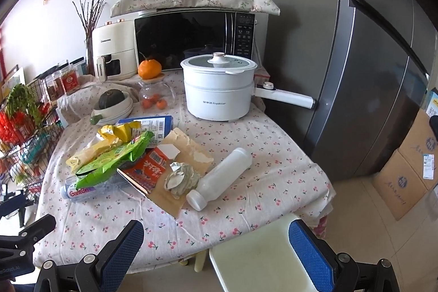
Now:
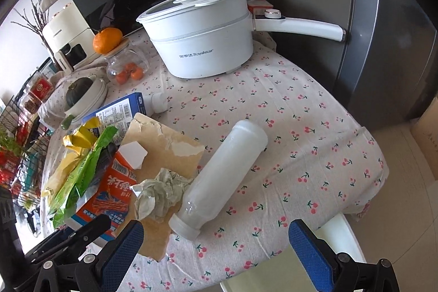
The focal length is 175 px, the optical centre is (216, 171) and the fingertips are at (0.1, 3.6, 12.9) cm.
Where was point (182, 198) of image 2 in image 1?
[197, 184]
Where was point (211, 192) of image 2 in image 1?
[217, 181]
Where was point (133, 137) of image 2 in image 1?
[170, 141]
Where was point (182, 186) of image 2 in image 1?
[198, 176]
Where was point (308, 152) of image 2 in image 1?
[276, 172]
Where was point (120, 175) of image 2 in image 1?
[154, 162]
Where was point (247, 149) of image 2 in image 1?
[241, 162]
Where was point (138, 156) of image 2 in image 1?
[173, 152]
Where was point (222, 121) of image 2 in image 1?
[223, 150]
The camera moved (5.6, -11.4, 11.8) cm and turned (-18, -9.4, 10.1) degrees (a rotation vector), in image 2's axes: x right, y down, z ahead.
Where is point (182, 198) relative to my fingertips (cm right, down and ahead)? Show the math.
Match in image 1: (197, 184)
Lens distortion: small
Without the rotation = (197, 184) rotated by (18, 9.4, -10.1) degrees = (223, 129)
Disparity in y = 129 - 198 = -69 px
Pixels from centre = 129 - 171 = -42 px
Depth = (focal length * move down - pixels from centre * move ahead) / disparity = (175 * (-11.4) - (-42) * 11.8) / (-69) = (-1995 - (-495.6)) / (-69) = -1499.4 / (-69) = 21.7 cm
Right of the camera: about -4.4 cm
Down from the camera: about 3.5 cm
From the fingertips = (right, down, depth) - fingertips = (-4.4, 3.5, 21.7) - (0.1, 3.6, 12.9) = (-4.5, -0.1, 8.8) cm
If I closed now, would that point be between the fingertips? no
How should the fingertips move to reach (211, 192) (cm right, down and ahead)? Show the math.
Match in image 1: (217, 181)
Lens distortion: small
Without the rotation = (217, 181) rotated by (18, 9.4, -10.1) degrees = (243, 122)
Disparity in y = 122 - 192 = -70 px
Pixels from centre = 122 - 171 = -49 px
Depth = (focal length * move down - pixels from centre * move ahead) / disparity = (175 * (-11.4) - (-49) * 11.8) / (-70) = (-1995 - (-578.2)) / (-70) = -1416.8 / (-70) = 20.2 cm
Right of the camera = (x - centre x) * depth / focal length = (211 - 216) * 20.2 / 175 = -0.6 cm
Down from the camera = (y - centre y) * depth / focal length = (192 - 171) * 20.2 / 175 = 2.4 cm
From the fingertips = (right, down, depth) - fingertips = (-0.6, 2.4, 20.2) - (0.1, 3.6, 12.9) = (-0.7, -1.2, 7.3) cm
If I closed now, would that point be between the fingertips? no
